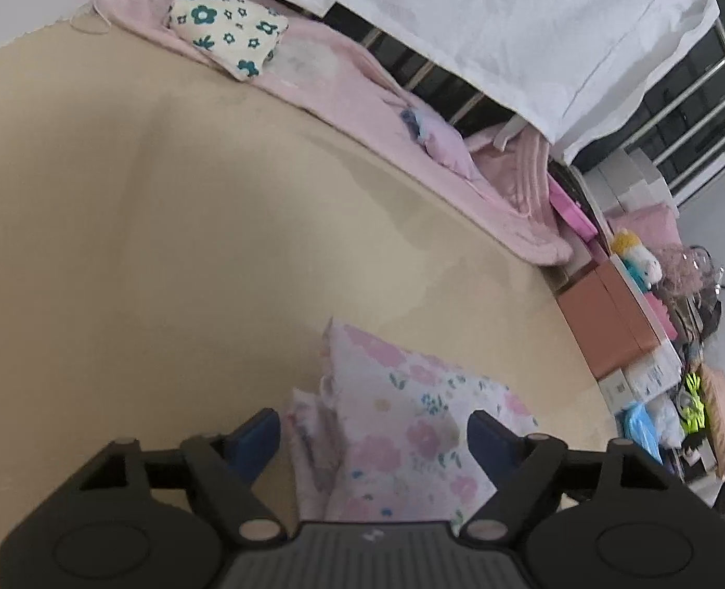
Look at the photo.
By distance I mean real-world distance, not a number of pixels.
what is distance between pixel (505, 31) and pixel (109, 366)
Tell me briefly. -> ~78.6 centimeters
What is the depth value of pixel (98, 182)? Tell me briefly. -> Somewhere near 17.8 centimeters.
Which of the two, pixel (109, 366) or pixel (505, 31), is further from the camera? Answer in a sentence. -> I think pixel (505, 31).
